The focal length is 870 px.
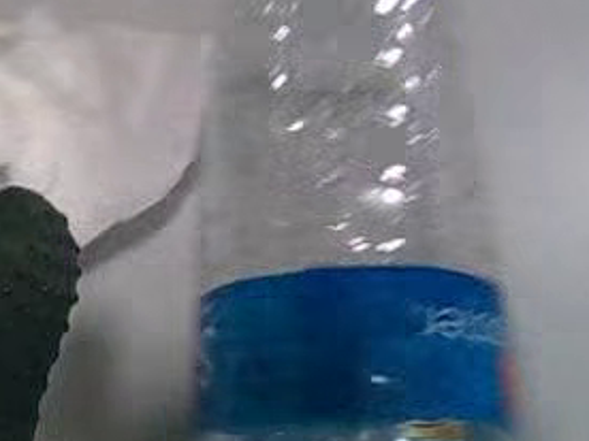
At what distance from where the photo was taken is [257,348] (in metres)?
0.149

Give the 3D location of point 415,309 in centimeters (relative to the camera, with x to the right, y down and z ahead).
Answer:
(2.0, 1.5, 14.5)

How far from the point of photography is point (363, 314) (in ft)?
0.475

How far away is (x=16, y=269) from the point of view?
84 mm

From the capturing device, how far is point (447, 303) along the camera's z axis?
147 millimetres

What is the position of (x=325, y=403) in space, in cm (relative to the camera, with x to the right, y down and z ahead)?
(0.5, 2.9, 14.1)

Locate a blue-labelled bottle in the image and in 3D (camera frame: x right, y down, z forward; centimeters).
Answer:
[353, 290], at (1.0, 1.2, 14.7)

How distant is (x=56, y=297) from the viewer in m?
0.094

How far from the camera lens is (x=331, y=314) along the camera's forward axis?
146mm

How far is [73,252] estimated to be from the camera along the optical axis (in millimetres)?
101

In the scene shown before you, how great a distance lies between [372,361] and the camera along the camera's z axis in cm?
14.2
